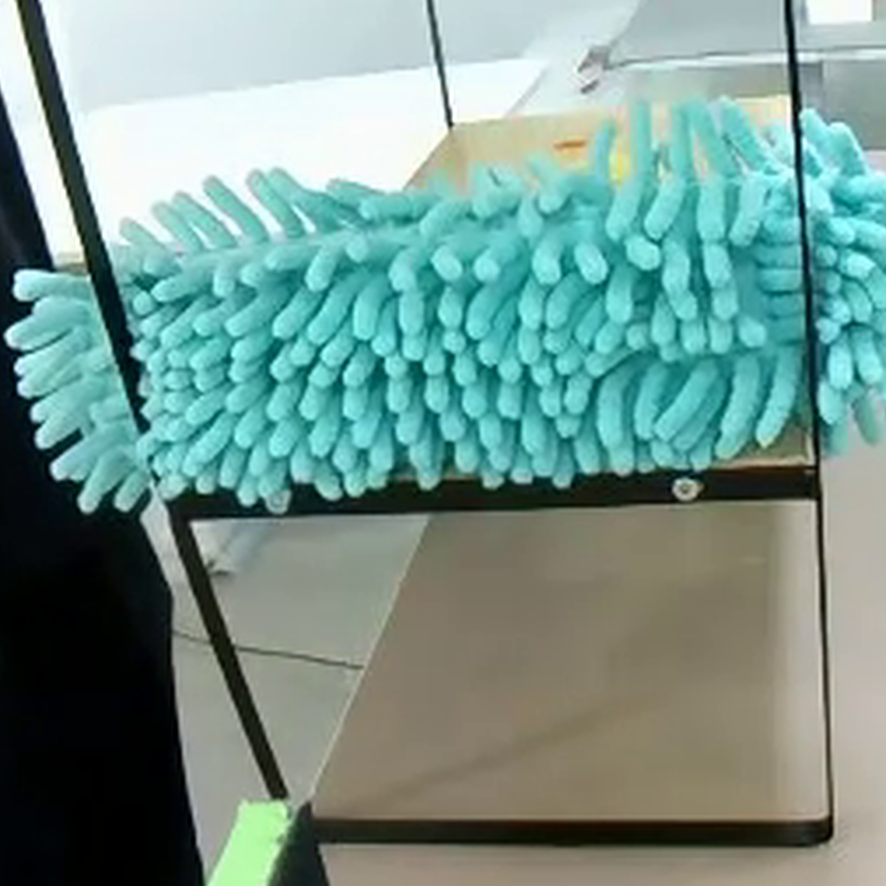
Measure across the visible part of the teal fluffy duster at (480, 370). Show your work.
Physical size ≈ 8.7 cm
Opposite edges: (449, 185), (501, 488)
Size in the image = sqrt((501 - 449)^2 + (488 - 185)^2) = 307 px
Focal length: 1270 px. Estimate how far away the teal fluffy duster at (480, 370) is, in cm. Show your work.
Depth = focal length * physical size / size in the image = 1270 * 8.7 / 307 = 36.0 cm
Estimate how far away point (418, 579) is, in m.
0.610
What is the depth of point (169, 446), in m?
0.367
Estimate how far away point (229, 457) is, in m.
0.365
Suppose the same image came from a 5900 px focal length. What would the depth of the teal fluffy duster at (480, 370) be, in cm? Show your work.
Depth = focal length * physical size / size in the image = 5900 * 8.7 / 307 = 167.2 cm
